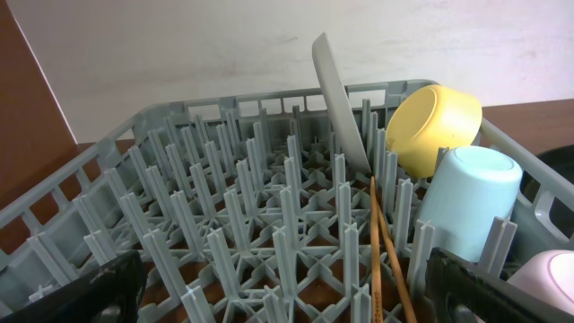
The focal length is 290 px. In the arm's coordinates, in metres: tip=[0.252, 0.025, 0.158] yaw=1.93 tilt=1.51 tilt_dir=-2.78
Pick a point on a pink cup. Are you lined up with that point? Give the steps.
Pink cup: at (554, 280)
Where the gripper would land if it went straight down: below the picture
Offset right in the picture ≈ 0.129 m
Offset up in the picture ≈ 0.031 m
Picture right, in the arm's axes = (cos(yaw), sin(yaw)) = (cos(1.93), sin(1.93)) = (-0.352, 0.936)
Picture up, in the arm's axes = (-sin(yaw), cos(yaw)) = (-0.936, -0.352)
Move = offset right · picture right + offset up · picture up = 0.129 · (-0.352, 0.936) + 0.031 · (-0.936, -0.352) = (-0.074, 0.110) m
New position = tip + move = (0.252, 0.025) + (-0.074, 0.110) = (0.178, 0.135) m
Length of the move = √((-0.074)² + 0.110²) = 0.133 m
Lined up (within 0.02 m)? 0.133 ≥ 0.02, so no
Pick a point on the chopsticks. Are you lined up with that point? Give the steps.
Chopsticks: at (377, 268)
Where the gripper would land if it went straight down: below the picture
Offset right in the picture ≈ 0.065 m
Offset up in the picture ≈ 0.111 m
Picture right, in the arm's axes = (cos(yaw), sin(yaw)) = (cos(1.93), sin(1.93)) = (-0.352, 0.936)
Picture up, in the arm's axes = (-sin(yaw), cos(yaw)) = (-0.936, -0.352)
Move = offset right · picture right + offset up · picture up = 0.065 · (-0.352, 0.936) + 0.111 · (-0.936, -0.352) = (-0.127, 0.022) m
New position = tip + move = (0.252, 0.025) + (-0.127, 0.022) = (0.125, 0.047) m
Length of the move = √((-0.127)² + 0.022²) = 0.129 m
Lined up (within 0.02 m)? 0.129 ≥ 0.02, so no
